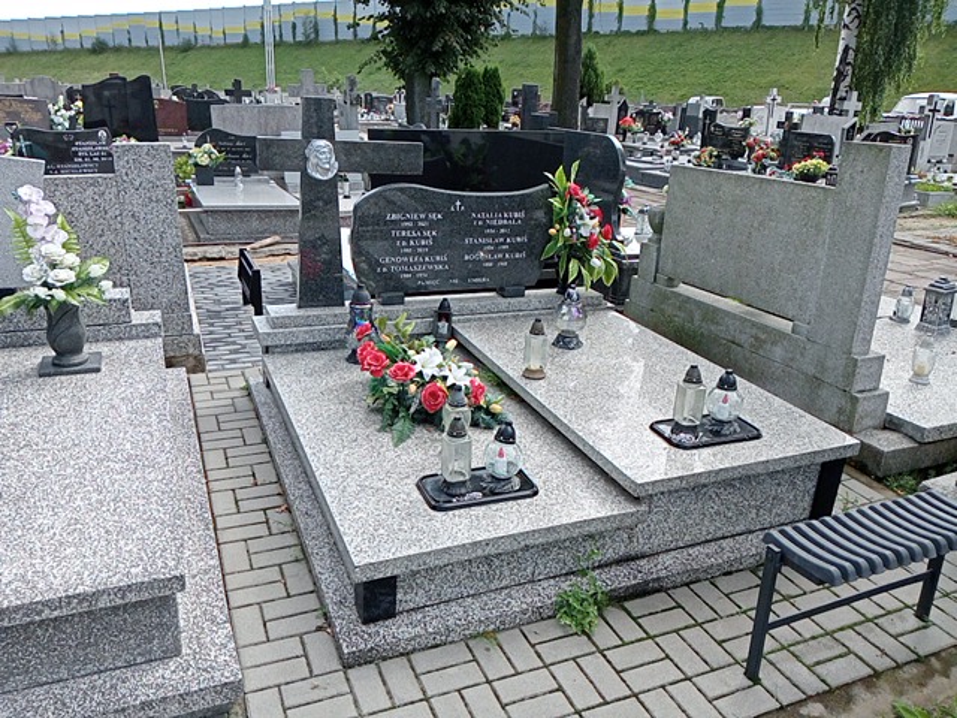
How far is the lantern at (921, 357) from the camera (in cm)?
435.7
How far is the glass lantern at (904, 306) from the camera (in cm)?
552.5
